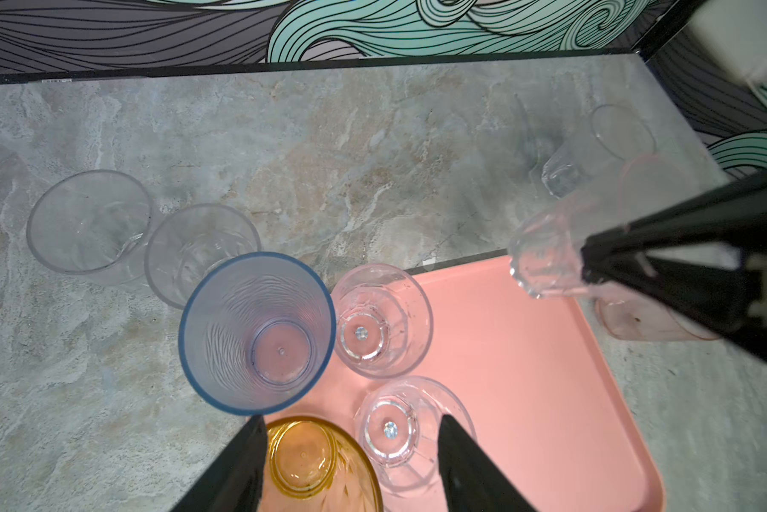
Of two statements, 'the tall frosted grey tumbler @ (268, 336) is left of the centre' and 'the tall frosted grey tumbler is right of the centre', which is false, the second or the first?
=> The second
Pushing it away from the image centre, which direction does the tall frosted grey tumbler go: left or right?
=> Left
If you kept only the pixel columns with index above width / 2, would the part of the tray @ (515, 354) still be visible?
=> Yes
